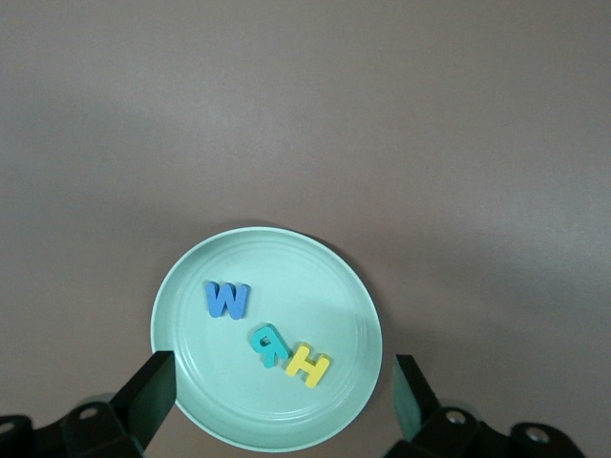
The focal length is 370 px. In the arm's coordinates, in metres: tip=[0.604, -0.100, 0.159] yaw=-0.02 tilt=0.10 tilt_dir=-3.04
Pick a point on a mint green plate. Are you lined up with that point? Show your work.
Mint green plate: pixel (306, 291)
Where the gripper would land: (315, 286)
Gap right in the image ≈ -0.008 m
Gap up in the image ≈ -0.005 m
Image right, in the arm's axes = (cos(yaw), sin(yaw)) = (cos(-0.02), sin(-0.02)) = (1.000, -0.020)
Image up, in the arm's axes = (-sin(yaw), cos(yaw)) = (0.020, 1.000)
Move = gap right * image right + gap up * image up = -0.008 * (1.000, -0.020) + (-0.005) * (0.020, 1.000) = (-0.008, -0.005) m
Target = tip + move = (0.604, -0.100) + (-0.008, -0.005) = (0.596, -0.105) m
Distance to move = sqrt((-0.008)^2 + (-0.005)^2) = 0.009 m
Lined up (within 0.02 m)? 0.009 < 0.02, so yes
